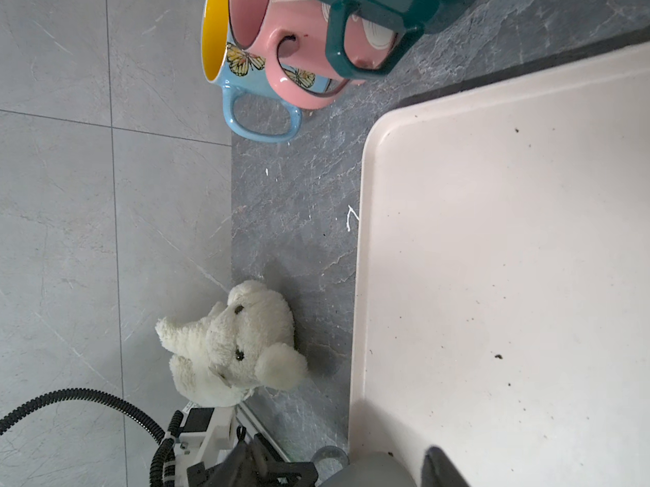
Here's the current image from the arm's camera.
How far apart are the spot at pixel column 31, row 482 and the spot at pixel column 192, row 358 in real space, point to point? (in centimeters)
Roughly 37.7 centimeters in a straight line.
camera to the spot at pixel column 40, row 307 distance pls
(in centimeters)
Around 56.7 centimeters.
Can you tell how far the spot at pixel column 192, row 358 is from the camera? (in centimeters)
Close to 49.8 centimeters.
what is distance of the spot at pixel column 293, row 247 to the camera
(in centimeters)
45.9 centimeters.
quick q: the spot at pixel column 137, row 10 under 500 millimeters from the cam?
No.
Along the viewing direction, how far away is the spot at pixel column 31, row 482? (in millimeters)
Roughly 574 millimeters.
